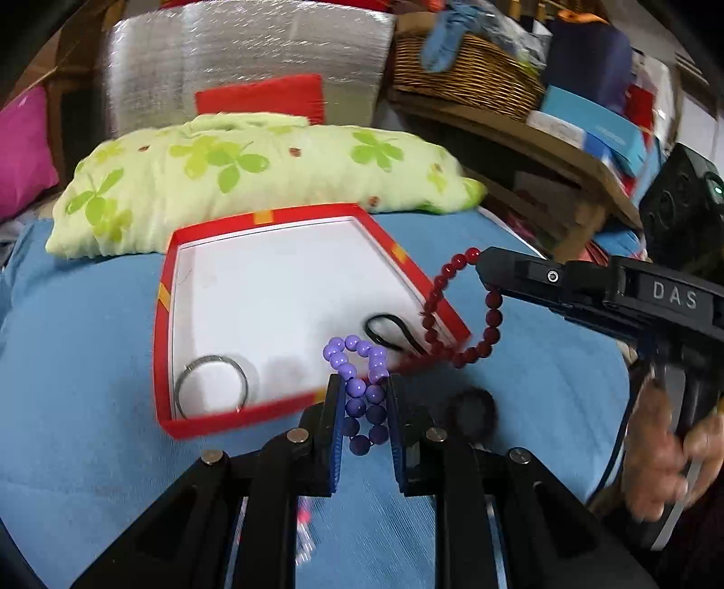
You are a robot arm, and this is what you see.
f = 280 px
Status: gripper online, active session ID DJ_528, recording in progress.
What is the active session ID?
The active session ID is DJ_528.
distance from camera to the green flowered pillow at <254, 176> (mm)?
326mm
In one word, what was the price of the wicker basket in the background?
Unknown
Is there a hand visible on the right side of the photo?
Yes, a hand is visible on the right side.
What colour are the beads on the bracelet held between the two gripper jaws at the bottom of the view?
The beads are purple.
